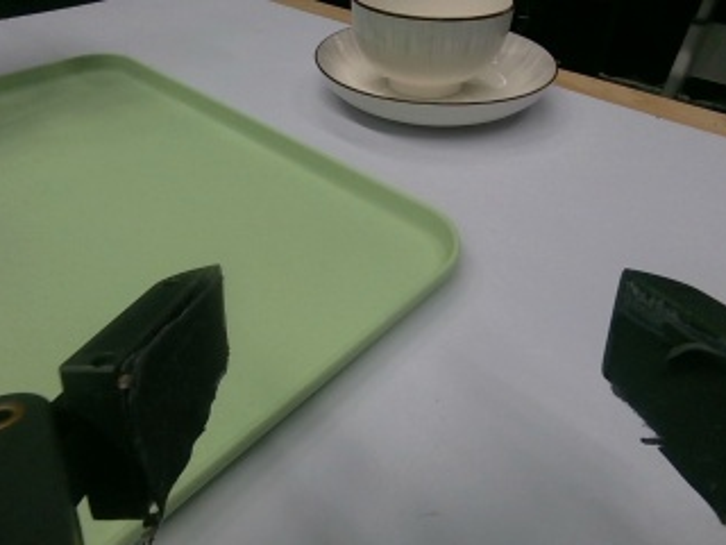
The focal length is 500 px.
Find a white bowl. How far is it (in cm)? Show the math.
Location: (429, 39)
Endpoints: (361, 48), (497, 48)
Size in the image = 497 - 361 = 136 px
True size: about 9.2 cm
Depth = focal length * true size / size in the image = 500 * 9.2 / 136 = 33.8 cm
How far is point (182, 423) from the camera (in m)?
0.076
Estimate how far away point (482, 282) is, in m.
0.236
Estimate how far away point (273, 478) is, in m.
0.165
